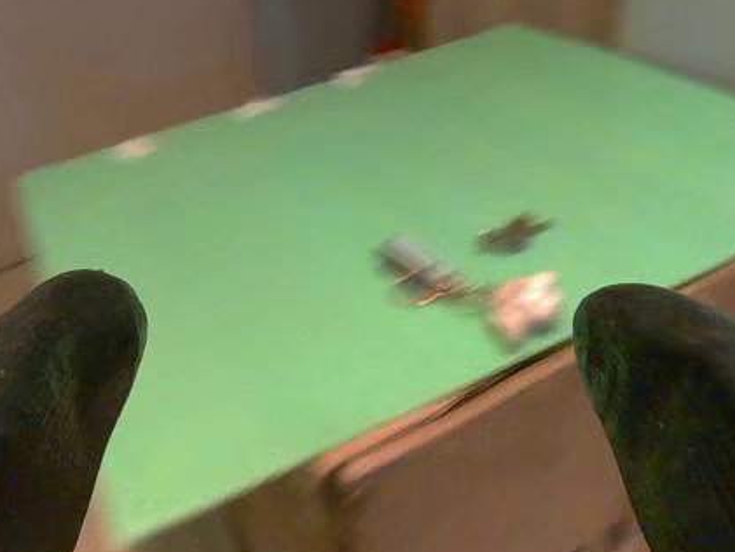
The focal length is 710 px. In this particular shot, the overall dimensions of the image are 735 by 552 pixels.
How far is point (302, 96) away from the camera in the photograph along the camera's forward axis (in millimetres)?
774

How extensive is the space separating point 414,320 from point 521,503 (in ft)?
0.430

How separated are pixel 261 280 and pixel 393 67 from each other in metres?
0.438

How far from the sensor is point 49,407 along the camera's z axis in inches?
2.73

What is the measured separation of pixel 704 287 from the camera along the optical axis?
1.483 ft

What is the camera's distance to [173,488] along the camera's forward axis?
13.14 inches

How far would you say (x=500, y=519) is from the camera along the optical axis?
44.4 centimetres

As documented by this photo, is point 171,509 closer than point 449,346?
Yes

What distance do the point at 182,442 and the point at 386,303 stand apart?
0.152 metres

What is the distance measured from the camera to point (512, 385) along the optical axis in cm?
38.2

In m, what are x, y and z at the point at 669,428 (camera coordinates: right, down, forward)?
(0.033, 0.017, 0.082)

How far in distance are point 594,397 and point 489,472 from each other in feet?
1.045

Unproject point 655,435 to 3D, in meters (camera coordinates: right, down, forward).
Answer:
(0.033, 0.018, 0.085)

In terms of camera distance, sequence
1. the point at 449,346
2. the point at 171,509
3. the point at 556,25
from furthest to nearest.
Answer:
1. the point at 556,25
2. the point at 449,346
3. the point at 171,509

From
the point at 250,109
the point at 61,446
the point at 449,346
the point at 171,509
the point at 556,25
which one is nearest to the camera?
the point at 61,446

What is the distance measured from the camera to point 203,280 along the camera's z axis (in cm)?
47.1

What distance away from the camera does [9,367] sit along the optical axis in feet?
0.222

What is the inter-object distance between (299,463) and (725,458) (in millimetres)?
293

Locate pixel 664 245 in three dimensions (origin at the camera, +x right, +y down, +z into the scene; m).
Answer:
(0.193, -0.020, 0.482)

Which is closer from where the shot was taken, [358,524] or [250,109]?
[358,524]

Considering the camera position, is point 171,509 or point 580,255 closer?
point 171,509

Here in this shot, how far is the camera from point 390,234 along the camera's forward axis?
1.648 feet

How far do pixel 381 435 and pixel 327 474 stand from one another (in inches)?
1.28
